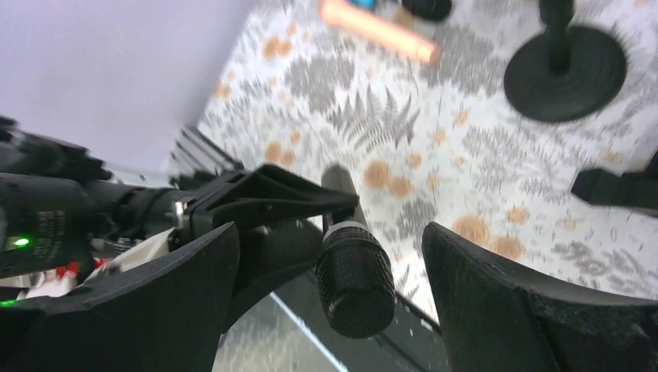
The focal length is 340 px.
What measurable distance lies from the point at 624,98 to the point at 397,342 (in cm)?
35.8

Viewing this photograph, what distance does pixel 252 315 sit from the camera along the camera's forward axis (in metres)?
0.550

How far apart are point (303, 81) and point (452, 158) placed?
303 millimetres

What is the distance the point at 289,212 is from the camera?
22.1 cm

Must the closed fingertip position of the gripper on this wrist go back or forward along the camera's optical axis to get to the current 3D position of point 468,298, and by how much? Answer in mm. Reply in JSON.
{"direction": "back", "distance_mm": 50}

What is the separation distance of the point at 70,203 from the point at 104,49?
562 millimetres

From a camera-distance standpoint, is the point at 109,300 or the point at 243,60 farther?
the point at 243,60

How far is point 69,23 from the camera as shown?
559 mm

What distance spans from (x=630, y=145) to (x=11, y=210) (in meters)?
0.470

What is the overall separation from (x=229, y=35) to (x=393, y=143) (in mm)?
512

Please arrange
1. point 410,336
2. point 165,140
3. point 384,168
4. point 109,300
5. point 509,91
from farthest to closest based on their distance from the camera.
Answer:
point 165,140
point 384,168
point 410,336
point 509,91
point 109,300

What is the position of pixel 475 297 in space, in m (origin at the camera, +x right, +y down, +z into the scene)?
(0.040, 0.030, 0.094)

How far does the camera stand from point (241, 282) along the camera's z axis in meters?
0.216

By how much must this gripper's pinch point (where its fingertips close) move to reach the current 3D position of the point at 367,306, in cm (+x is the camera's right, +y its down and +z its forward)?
(1.8, 3.8, 1.2)

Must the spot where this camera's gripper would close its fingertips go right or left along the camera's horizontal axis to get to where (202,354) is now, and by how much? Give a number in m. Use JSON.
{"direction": "left", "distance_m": 0.041}

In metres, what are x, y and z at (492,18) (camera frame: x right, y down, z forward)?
(0.200, -0.214, 0.415)

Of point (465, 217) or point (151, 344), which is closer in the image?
point (151, 344)

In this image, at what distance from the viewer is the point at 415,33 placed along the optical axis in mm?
475

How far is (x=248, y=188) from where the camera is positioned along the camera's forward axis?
23.2 centimetres

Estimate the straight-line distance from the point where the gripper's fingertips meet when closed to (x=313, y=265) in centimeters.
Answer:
10.6

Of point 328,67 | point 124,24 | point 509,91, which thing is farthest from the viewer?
point 124,24

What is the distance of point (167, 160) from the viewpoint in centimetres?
79.2

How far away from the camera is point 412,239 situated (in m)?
0.425

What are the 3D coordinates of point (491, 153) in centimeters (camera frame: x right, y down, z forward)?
(18.5, -4.3, 38.9)

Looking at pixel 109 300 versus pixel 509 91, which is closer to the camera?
pixel 109 300

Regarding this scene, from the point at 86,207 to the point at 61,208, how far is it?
0.016 meters

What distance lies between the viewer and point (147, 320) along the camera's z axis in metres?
0.076
